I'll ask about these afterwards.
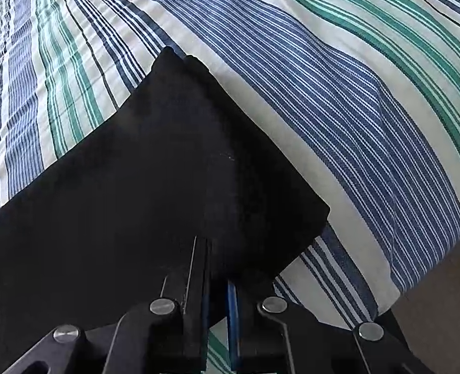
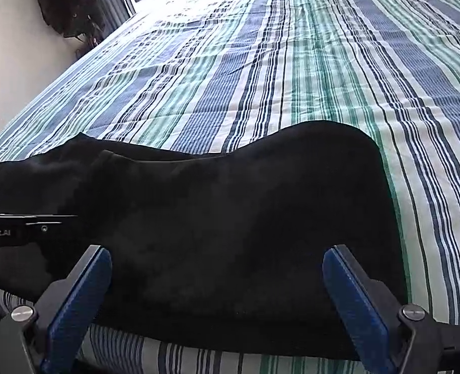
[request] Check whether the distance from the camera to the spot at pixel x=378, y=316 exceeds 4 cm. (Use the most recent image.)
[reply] Yes
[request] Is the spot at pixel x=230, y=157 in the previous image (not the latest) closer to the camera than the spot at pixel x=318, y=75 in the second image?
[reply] Yes
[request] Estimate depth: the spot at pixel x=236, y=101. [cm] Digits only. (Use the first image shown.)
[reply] 16.7
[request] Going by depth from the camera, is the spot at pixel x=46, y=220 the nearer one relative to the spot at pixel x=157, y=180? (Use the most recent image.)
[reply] Yes
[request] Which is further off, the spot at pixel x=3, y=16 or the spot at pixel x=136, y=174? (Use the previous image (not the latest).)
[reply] spot at pixel x=3, y=16
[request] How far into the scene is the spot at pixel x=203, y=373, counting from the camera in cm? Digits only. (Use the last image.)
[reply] 18.2
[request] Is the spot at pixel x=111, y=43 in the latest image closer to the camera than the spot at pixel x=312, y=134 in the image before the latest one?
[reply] No
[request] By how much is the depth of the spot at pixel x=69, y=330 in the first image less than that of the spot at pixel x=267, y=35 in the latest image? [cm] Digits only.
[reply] 56.2
